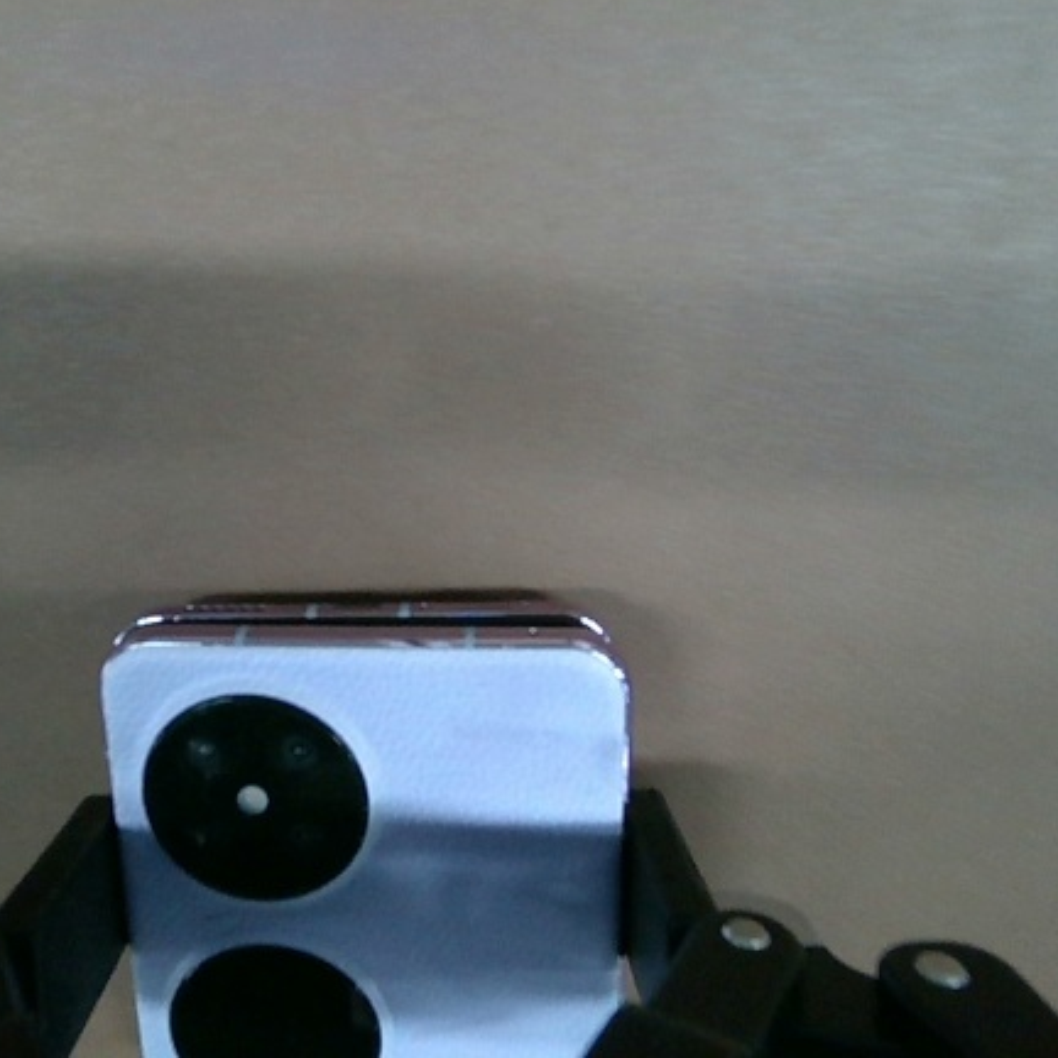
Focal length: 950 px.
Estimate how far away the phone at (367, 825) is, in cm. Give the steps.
Real size ~ 7.1 cm
Edge pixels: (118, 825), (620, 825)
Size in pixels = 620 - 118 = 502 px
Depth = focal length * real size / size in pixels = 950 * 7.1 / 502 = 13.4 cm
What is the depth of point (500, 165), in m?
0.127
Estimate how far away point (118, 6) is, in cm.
12.6
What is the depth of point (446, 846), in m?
0.132
